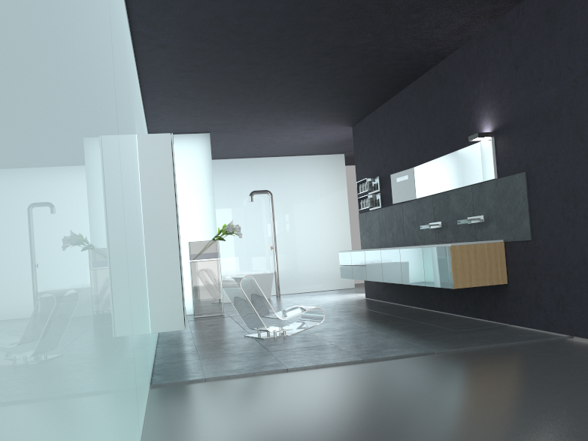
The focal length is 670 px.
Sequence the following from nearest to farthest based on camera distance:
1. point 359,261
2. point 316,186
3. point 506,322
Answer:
point 506,322, point 359,261, point 316,186

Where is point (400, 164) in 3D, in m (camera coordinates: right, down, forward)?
(1.90, -0.99, 11.85)

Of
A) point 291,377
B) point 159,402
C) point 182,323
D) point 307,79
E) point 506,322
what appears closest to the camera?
point 159,402

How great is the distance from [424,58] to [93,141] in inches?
302

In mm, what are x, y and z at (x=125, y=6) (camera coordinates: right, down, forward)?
(-1718, -2185, 6937)

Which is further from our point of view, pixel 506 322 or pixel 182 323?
pixel 506 322

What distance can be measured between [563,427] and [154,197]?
5.05m

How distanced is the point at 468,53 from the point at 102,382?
7.77 metres

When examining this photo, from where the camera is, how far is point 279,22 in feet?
25.5

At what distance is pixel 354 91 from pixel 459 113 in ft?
8.22

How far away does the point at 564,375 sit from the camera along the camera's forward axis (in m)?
5.22

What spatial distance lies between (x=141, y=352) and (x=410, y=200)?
7.15 m

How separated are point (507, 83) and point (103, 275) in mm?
6514

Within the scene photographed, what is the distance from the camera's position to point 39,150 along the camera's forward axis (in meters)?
1.52

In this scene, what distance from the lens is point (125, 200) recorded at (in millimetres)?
4634

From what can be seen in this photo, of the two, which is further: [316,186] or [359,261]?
[316,186]

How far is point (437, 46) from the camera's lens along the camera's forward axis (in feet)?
29.9

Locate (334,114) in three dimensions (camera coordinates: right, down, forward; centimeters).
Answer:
(80, -209, 1320)

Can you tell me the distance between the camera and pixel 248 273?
17715 mm

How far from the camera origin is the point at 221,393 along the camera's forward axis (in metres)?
5.68

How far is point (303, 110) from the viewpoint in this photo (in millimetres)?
12586

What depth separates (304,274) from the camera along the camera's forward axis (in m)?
18.2

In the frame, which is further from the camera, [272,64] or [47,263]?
[272,64]
